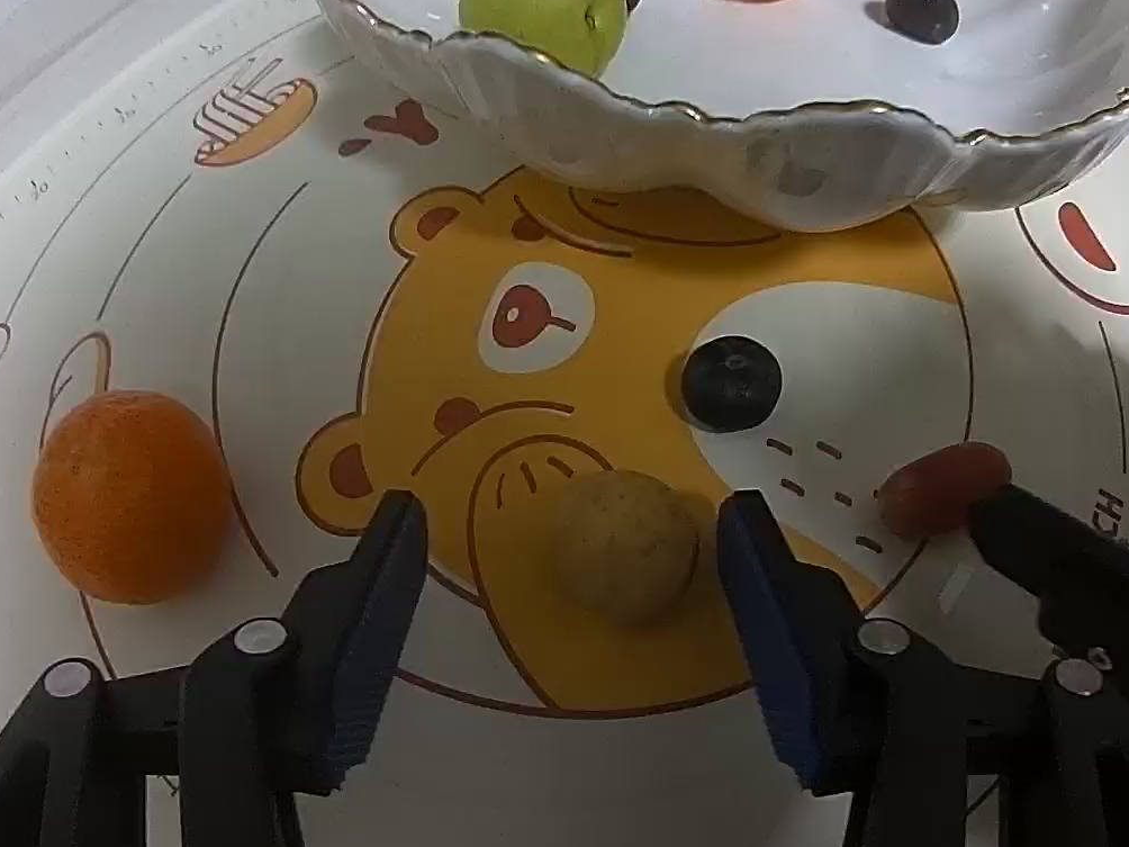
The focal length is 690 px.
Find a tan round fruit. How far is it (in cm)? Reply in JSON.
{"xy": [625, 546], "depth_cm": 11.4}
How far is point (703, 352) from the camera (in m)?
0.14
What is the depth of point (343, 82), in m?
0.23
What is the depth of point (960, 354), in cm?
15.3
